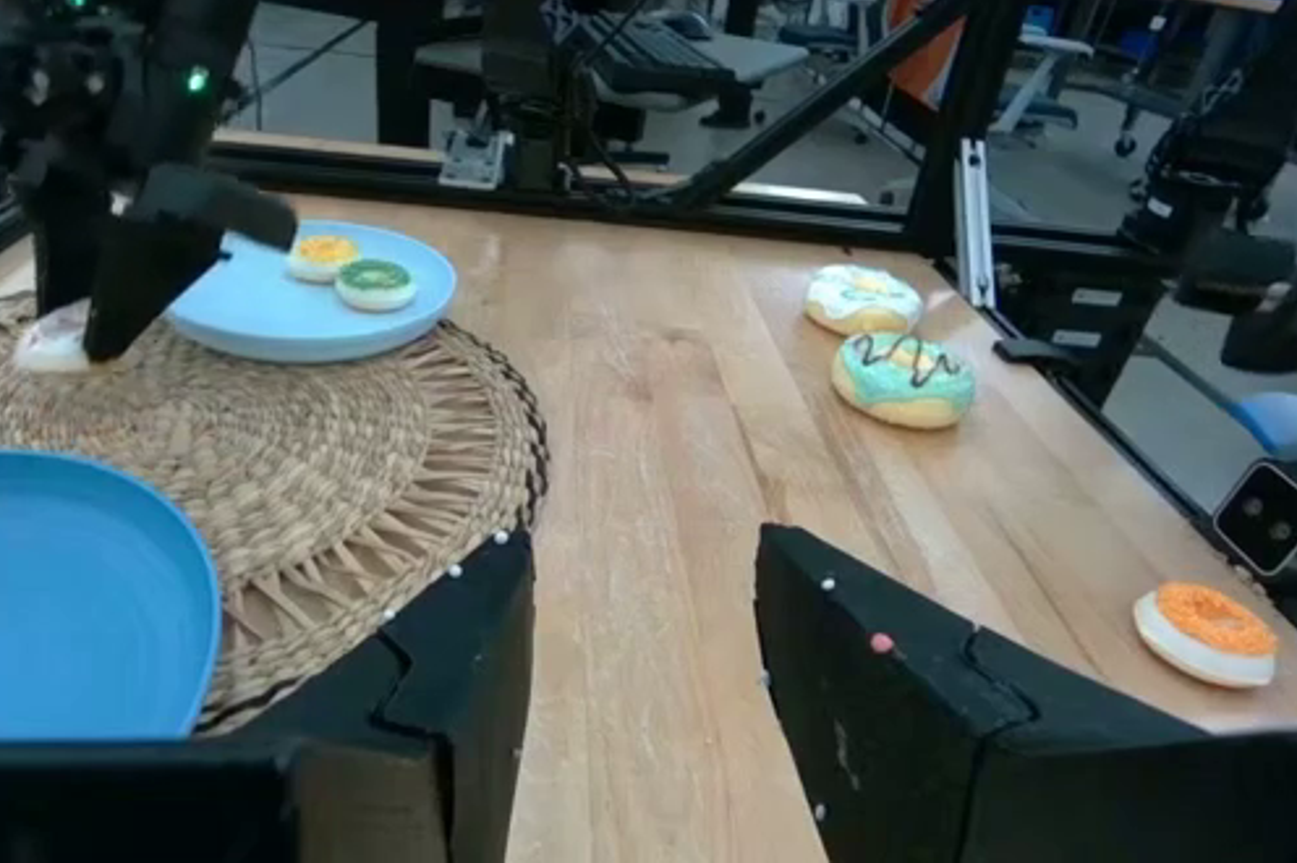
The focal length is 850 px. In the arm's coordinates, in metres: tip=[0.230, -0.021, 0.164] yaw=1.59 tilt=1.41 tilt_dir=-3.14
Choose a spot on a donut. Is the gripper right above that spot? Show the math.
Donut: at (1206, 631)
Where the gripper would land: below the picture
Gap right in the picture ≈ 0.269 m
Gap up in the picture ≈ 0.165 m
Picture right, in the arm's axes = (cos(yaw), sin(yaw)) = (cos(1.59), sin(1.59)) = (-0.019, 1.000)
Picture up, in the arm's axes = (-sin(yaw), cos(yaw)) = (-1.000, -0.019)
Move = gap right × picture right + gap up × picture up = 0.269 × (-0.019, 1.000) + 0.165 × (-1.000, -0.019) = (-0.170, 0.266) m
New position = tip + move = (0.230, -0.021) + (-0.170, 0.266) = (0.060, 0.245) m
Length of the move = √((-0.170)² + 0.266²) = 0.316 m
Lined up (within 0.02 m)? 0.316 ≥ 0.02, so no
